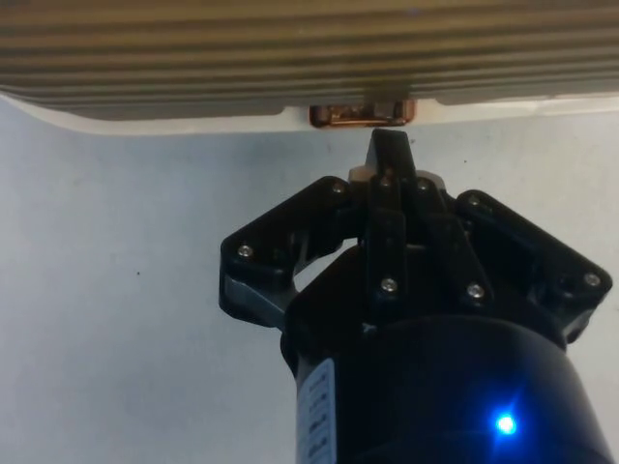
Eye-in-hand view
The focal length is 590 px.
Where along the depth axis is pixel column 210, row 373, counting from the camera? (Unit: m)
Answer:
0.484
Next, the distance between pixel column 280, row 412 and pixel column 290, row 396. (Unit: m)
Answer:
0.018
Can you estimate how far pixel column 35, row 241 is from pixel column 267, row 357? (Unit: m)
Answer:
0.197
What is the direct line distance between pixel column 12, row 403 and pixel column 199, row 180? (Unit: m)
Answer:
0.274
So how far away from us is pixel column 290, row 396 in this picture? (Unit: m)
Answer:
0.490
